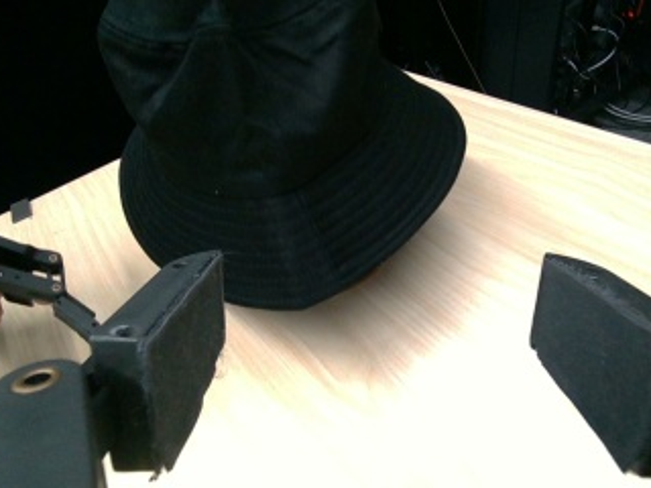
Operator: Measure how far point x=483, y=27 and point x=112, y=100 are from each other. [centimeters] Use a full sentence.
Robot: Between point x=483, y=27 and point x=112, y=100, the distance is 109.3 cm.
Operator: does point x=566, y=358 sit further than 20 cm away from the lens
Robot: nope
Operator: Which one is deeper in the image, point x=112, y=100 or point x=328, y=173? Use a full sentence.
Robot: Comparing how far point x=328, y=173 and point x=112, y=100 are from the camera, the farther is point x=112, y=100.
